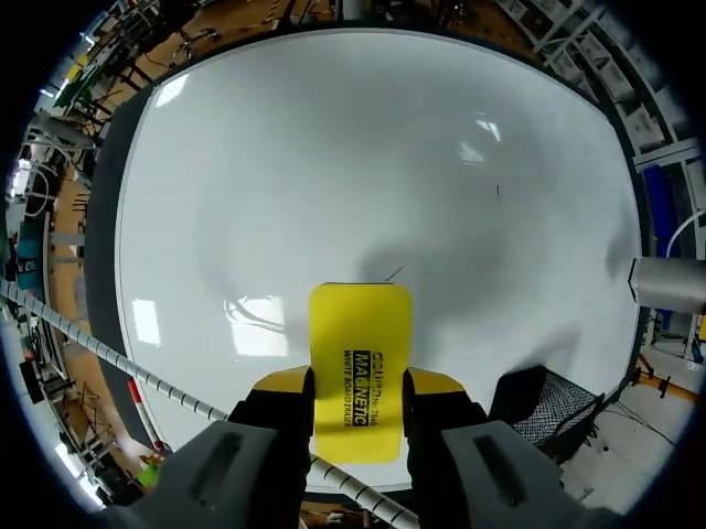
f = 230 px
> How far off is point (215, 272) from whoever took this picture (cm)?
18.0 cm
> i need the depth for point (514, 225)
(Unit: cm)
18.2 cm
> Guess how far point (462, 310) is from the lens. (Unit: cm)
18.3 cm
> Measure the straight-line distance from point (215, 272) to point (393, 432). (Unit: cm)
18.6 cm
> Determine whether point (163, 300) or point (393, 432) is closer to the camera.
Point (393, 432)
